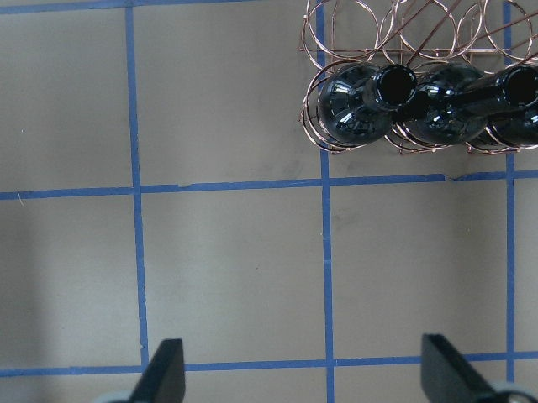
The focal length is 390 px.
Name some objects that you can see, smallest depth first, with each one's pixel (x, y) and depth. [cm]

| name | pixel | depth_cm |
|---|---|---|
| dark glass bottle | [459, 99] | 31.3 |
| dark glass bottle | [356, 104] | 31.8 |
| dark glass bottle | [519, 128] | 35.3 |

